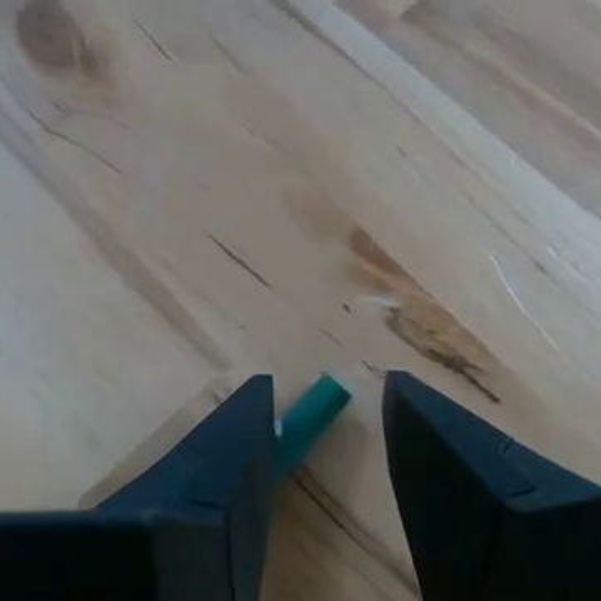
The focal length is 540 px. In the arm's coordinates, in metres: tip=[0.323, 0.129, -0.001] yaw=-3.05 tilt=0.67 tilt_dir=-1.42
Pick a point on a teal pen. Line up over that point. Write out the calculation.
Teal pen: at (311, 409)
Where the gripper would land: (327, 400)
Error right in the image ≈ -0.004 m
Error up in the image ≈ -0.003 m
Image right, in the arm's axes = (cos(yaw), sin(yaw)) = (cos(-3.05), sin(-3.05)) = (-0.996, -0.091)
Image up, in the arm's axes = (-sin(yaw), cos(yaw)) = (0.091, -0.996)
Move = error right × image right + error up × image up = -0.004 × (-0.996, -0.091) + (-0.003) × (0.091, -0.996) = (0.004, 0.003) m
Goal = tip + move = (0.323, 0.129) + (0.004, 0.003) = (0.327, 0.132) m
Length of the move = √(0.004² + 0.003²) = 0.005 m
Lined up to begin with (within 0.02 m)? 0.005 < 0.02, so yes
